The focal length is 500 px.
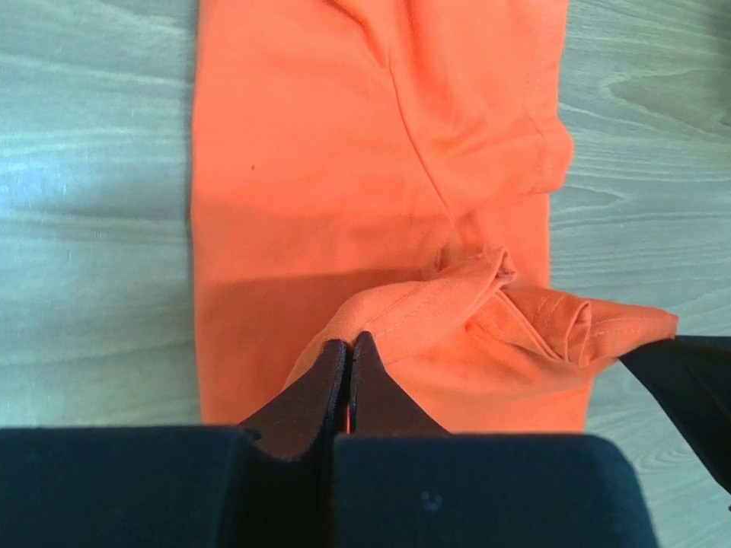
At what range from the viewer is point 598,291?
1.126 feet

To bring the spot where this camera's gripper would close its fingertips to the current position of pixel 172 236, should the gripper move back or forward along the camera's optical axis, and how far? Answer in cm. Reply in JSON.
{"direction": "forward", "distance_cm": 6.6}

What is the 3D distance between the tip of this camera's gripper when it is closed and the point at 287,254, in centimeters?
9.5

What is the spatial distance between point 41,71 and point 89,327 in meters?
0.10

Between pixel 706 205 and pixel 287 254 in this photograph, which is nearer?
pixel 287 254

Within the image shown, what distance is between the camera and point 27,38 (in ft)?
0.60

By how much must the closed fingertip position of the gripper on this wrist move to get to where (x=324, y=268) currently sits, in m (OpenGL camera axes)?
(-0.017, 0.024, -0.092)

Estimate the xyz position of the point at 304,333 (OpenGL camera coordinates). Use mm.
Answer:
(-29, -29, -237)

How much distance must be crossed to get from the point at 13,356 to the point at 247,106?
0.14 meters

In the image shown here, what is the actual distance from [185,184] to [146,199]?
0.056 ft

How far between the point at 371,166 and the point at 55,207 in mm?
138

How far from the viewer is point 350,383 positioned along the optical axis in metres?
0.10

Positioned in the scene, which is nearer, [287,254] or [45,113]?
[45,113]

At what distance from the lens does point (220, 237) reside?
0.22 m

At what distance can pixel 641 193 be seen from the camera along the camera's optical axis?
0.35 metres

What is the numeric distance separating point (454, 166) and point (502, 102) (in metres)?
0.05

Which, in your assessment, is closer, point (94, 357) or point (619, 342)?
point (94, 357)

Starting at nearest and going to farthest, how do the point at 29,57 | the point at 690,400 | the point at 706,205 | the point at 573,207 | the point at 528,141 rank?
the point at 29,57 → the point at 690,400 → the point at 528,141 → the point at 573,207 → the point at 706,205

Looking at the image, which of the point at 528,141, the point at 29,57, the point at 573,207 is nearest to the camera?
the point at 29,57

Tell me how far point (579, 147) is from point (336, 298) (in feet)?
0.64

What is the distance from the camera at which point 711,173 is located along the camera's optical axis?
0.39 metres

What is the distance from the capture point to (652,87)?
345 mm

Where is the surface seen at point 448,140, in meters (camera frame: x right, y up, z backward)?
(0.044, 0.071, -0.261)

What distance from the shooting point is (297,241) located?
0.769 ft

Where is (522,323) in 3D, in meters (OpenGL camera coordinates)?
(0.075, -0.024, -0.234)

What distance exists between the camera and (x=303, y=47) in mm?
226

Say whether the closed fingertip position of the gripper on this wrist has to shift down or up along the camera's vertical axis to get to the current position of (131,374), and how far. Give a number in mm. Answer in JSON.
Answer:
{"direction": "down", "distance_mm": 22}
